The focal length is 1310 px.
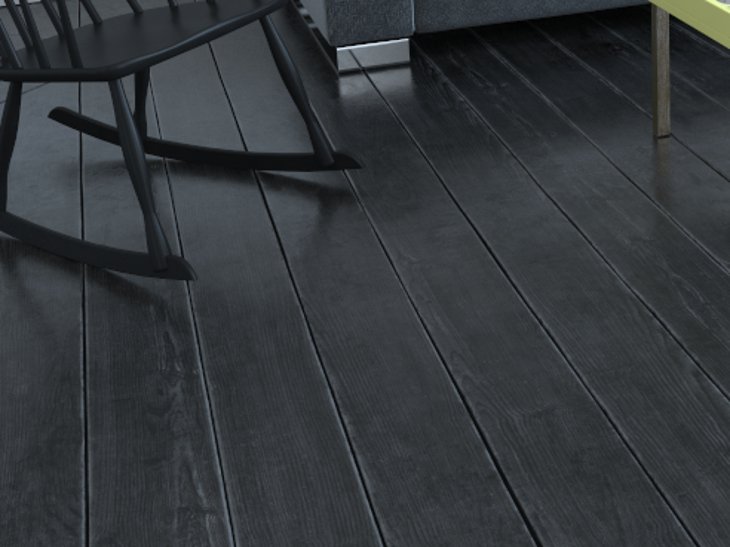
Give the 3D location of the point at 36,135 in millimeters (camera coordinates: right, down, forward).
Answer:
(-751, -318, 3047)

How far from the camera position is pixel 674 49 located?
3245 mm

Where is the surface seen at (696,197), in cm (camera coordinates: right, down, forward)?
(62, -14, 245)

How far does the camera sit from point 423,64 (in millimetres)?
3289

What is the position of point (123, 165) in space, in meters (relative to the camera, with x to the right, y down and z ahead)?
(-0.51, -0.23, 2.83)

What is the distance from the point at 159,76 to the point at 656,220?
151 centimetres

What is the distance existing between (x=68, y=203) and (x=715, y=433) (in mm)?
1422

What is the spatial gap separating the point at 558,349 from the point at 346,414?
349 mm

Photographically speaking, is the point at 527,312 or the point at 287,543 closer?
the point at 287,543

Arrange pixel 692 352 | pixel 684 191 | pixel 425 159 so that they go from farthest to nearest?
pixel 425 159
pixel 684 191
pixel 692 352

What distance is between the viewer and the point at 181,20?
247cm

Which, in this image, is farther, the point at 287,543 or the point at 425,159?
the point at 425,159

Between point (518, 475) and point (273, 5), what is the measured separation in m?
1.10

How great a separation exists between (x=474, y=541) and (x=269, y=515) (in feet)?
0.87

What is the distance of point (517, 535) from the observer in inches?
65.3

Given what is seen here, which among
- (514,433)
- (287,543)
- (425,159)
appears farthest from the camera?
(425,159)

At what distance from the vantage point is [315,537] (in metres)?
1.69

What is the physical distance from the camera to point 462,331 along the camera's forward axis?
6.87 ft

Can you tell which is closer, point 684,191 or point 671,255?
point 671,255

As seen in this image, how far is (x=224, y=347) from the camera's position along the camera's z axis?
2.12 metres

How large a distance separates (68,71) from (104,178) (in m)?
0.58

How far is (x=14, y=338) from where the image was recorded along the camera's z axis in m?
2.20

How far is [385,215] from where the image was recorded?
250 centimetres
